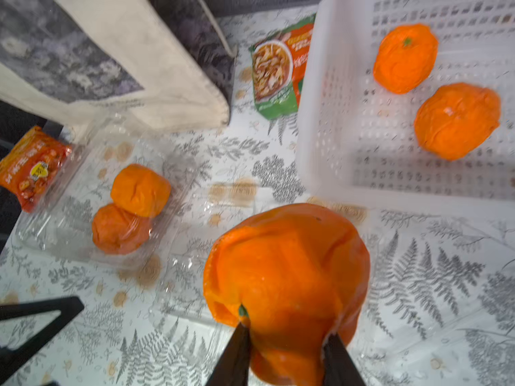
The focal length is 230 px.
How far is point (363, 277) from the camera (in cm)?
10.3
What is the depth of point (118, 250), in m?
0.301
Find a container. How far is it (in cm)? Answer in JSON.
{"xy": [118, 140], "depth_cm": 43.1}
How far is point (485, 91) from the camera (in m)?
0.205
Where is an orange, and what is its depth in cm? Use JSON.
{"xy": [458, 117], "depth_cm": 21.0}
